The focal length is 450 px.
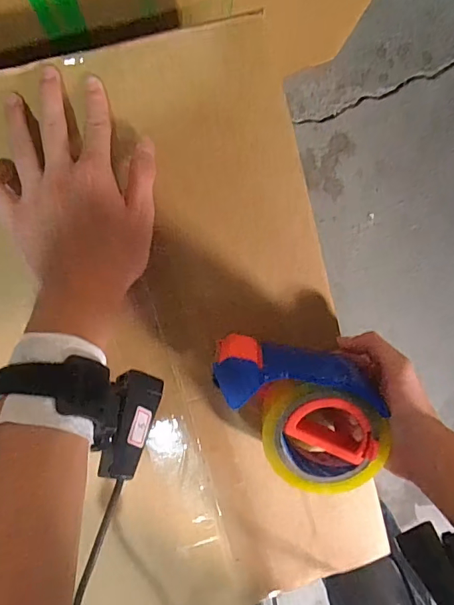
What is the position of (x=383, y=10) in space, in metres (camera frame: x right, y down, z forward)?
(0.263, -0.491, 0.748)

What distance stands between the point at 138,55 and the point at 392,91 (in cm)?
60.1

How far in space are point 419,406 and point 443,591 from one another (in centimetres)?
12.6

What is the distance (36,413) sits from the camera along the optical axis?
240mm

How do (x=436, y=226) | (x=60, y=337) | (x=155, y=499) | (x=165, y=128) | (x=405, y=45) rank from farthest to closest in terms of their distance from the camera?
1. (x=436, y=226)
2. (x=405, y=45)
3. (x=155, y=499)
4. (x=165, y=128)
5. (x=60, y=337)

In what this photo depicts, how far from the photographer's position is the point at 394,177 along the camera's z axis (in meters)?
0.829

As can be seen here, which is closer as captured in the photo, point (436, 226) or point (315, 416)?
point (315, 416)

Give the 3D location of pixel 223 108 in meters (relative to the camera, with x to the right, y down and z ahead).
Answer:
(-0.003, -0.164, 0.377)

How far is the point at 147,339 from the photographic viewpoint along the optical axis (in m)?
0.398

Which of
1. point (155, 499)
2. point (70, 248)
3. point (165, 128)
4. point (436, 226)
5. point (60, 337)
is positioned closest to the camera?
point (60, 337)

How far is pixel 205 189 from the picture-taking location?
38.7cm

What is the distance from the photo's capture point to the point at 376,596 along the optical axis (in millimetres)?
584

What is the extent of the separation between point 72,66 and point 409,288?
0.720 m

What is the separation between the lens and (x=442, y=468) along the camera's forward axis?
1.128 ft

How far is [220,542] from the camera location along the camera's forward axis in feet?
1.430

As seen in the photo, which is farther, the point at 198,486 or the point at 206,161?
the point at 198,486

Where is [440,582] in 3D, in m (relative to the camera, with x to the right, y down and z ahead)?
(0.148, 0.195, 0.309)

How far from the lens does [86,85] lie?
354 millimetres

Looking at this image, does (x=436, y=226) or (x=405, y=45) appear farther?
(x=436, y=226)

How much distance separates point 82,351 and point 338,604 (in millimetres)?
590

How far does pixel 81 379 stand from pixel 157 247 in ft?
0.518

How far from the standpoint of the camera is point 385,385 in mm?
373

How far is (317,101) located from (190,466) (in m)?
0.657
